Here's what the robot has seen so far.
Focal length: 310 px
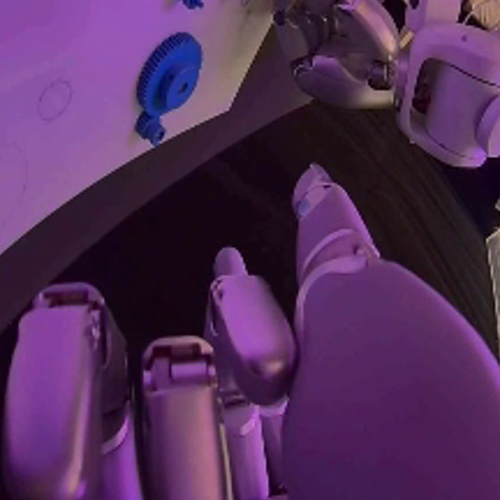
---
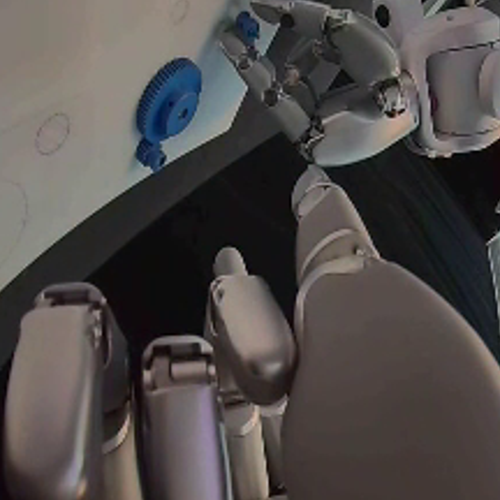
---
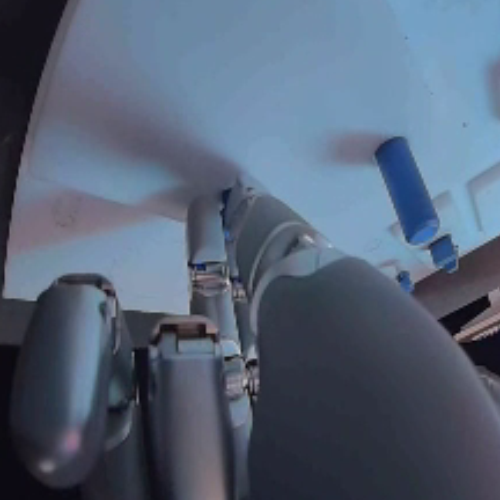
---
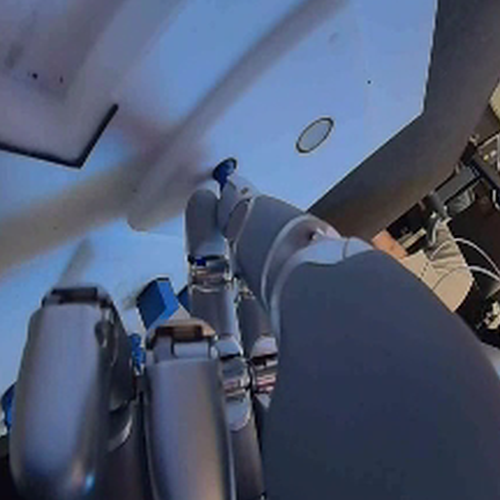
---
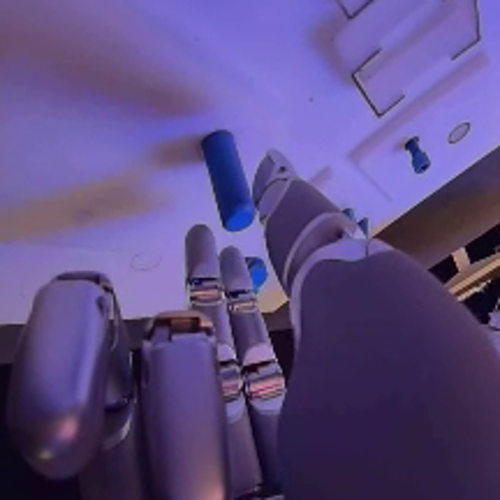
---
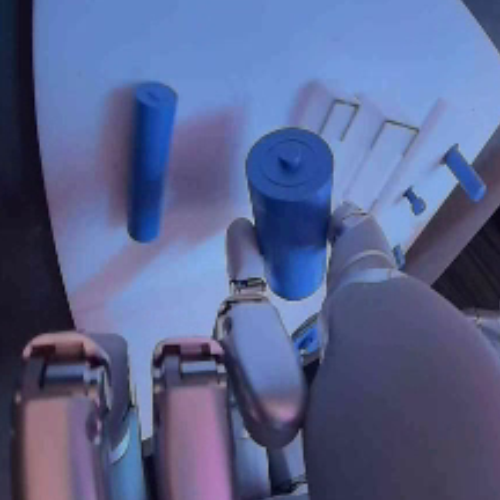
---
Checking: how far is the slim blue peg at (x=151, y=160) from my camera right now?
0.106 meters

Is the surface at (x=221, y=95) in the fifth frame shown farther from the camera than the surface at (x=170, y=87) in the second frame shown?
No

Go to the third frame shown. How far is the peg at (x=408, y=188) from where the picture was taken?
0.119 meters

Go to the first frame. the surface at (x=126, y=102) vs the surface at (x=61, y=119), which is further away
The surface at (x=126, y=102)

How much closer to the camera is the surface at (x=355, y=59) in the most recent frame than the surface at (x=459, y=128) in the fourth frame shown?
0.190 meters

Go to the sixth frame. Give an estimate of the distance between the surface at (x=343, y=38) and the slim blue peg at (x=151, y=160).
0.090 meters

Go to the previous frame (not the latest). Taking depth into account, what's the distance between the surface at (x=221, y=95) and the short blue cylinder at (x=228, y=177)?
0.034 meters

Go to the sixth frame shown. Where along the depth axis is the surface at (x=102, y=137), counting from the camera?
0.105 meters

